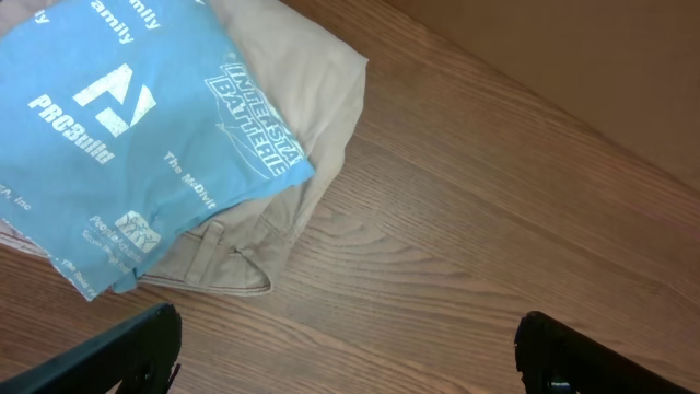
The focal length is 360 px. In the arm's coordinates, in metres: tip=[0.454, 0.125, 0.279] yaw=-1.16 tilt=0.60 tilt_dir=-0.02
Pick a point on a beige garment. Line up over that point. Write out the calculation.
Beige garment: pixel (224, 258)
Where the gripper would land: (277, 256)
Offset right in the image ≈ -0.045 m
Offset up in the image ≈ 0.000 m
Image right, in the arm's axes = (cos(yaw), sin(yaw)) = (cos(-1.16), sin(-1.16)) = (0.399, -0.917)
Image up, in the arm's axes = (-sin(yaw), cos(yaw)) = (0.917, 0.399)
Move = offset right × image right + offset up × image up = -0.045 × (0.399, -0.917) + 0.000 × (0.917, 0.399) = (-0.018, 0.041) m
Goal = tip + move = (0.454, 0.125) + (-0.018, 0.041) = (0.436, 0.166) m
Length of the move = √((-0.018)² + 0.041²) = 0.045 m
Lined up before moving (within 0.02 m)? 0.045 ≥ 0.02, so no
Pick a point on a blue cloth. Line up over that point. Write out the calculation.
Blue cloth: pixel (147, 138)
Where the gripper would land: (277, 256)
Offset right in the image ≈ -0.101 m
Offset up in the image ≈ 0.090 m
Image right, in the arm's axes = (cos(yaw), sin(yaw)) = (cos(-1.16), sin(-1.16)) = (0.399, -0.917)
Image up, in the arm's axes = (-sin(yaw), cos(yaw)) = (0.917, 0.399)
Move = offset right × image right + offset up × image up = -0.101 × (0.399, -0.917) + 0.090 × (0.917, 0.399) = (0.042, 0.129) m
Goal = tip + move = (0.454, 0.125) + (0.042, 0.129) = (0.496, 0.254) m
Length of the move = √(0.042² + 0.129²) = 0.136 m
Lined up before moving (within 0.02 m)? 0.136 ≥ 0.02, so no
